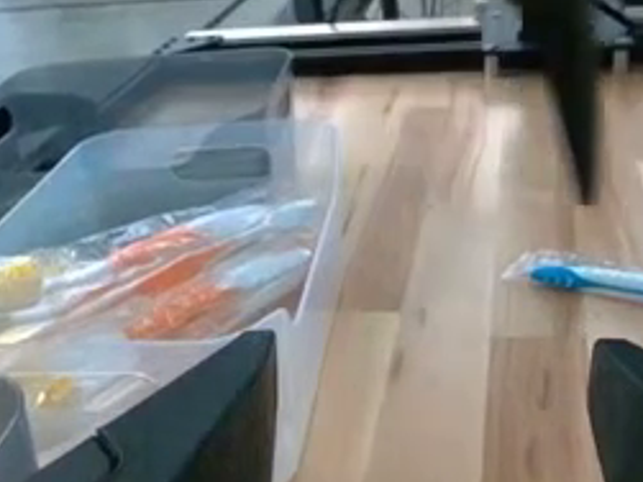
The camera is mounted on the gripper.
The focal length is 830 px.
How far does the camera sit from the spot at (93, 221)? A rough figure will do.
47 cm
Does the spot at (464, 247) appear deeper in the image than the spot at (221, 16)? (yes/no)
no
Where along the depth axis is the spot at (321, 47), counting from the camera? A rough figure will do.
79 cm
The spot at (242, 290) to the spot at (321, 47), how far? A rough figure will do.
45 cm
How much distance separates the camera from the spot at (631, 252)? A rough figure will do.
43 cm
What depth would a depth sensor at the camera report for the spot at (513, 34)? A rough figure will do.
72 cm
camera to the spot at (242, 290) distance pls
A rough figure will do.
40 cm
how far away is the spot at (464, 247) from the spot at (513, 34)
A rough figure will do.
34 cm
